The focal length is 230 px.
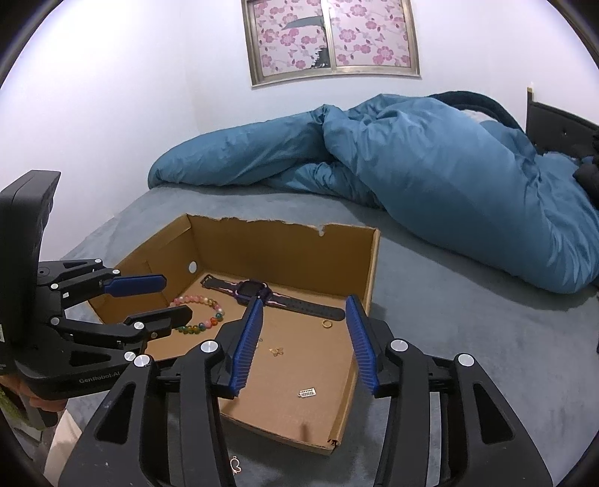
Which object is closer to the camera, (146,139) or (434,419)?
(434,419)

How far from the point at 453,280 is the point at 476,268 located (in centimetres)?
6.6

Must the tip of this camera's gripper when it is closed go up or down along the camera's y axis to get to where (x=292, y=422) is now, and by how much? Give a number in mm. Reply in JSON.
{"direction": "down", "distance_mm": 133}

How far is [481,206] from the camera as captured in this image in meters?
0.249

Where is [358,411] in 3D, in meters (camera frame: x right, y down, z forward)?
(0.053, 0.164, 0.181)

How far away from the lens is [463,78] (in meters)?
1.097

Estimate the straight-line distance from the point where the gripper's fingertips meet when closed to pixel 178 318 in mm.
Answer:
96

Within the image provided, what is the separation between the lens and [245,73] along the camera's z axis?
1.523 m

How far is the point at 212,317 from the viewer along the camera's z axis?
0.287 meters

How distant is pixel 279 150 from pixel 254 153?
0.075 meters

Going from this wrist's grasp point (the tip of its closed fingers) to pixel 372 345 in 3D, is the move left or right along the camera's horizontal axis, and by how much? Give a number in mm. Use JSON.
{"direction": "right", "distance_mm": 24}

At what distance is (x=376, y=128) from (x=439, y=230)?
21.5 cm

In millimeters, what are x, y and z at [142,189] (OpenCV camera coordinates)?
(-1254, -439, 1411)

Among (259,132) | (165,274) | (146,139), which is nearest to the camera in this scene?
(165,274)

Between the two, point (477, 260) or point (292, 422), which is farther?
point (477, 260)

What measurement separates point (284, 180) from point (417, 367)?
25.70 inches

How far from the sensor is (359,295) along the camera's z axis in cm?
29.8

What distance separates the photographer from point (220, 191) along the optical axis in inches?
29.02

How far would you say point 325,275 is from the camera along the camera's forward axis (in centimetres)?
30.1

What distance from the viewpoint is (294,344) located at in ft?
0.840

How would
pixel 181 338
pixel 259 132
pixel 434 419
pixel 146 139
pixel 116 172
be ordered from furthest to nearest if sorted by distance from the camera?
1. pixel 146 139
2. pixel 116 172
3. pixel 259 132
4. pixel 181 338
5. pixel 434 419

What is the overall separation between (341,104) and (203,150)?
1.322 metres

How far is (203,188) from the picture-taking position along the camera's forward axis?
77.2 centimetres

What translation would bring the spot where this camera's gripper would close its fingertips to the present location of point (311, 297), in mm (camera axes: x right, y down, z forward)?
(7, 34, 186)

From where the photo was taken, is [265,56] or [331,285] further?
[265,56]

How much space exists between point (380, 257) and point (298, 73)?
1.856 metres

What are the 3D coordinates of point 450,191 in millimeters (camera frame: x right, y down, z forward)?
(211, -79, 280)
